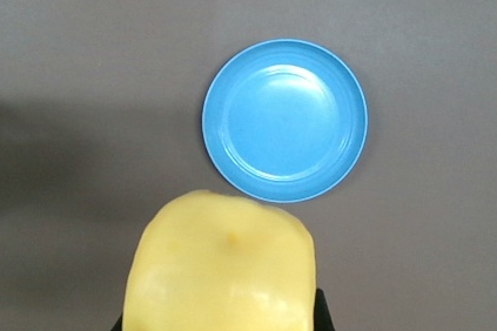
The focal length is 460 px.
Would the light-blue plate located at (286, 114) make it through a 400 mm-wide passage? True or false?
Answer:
true
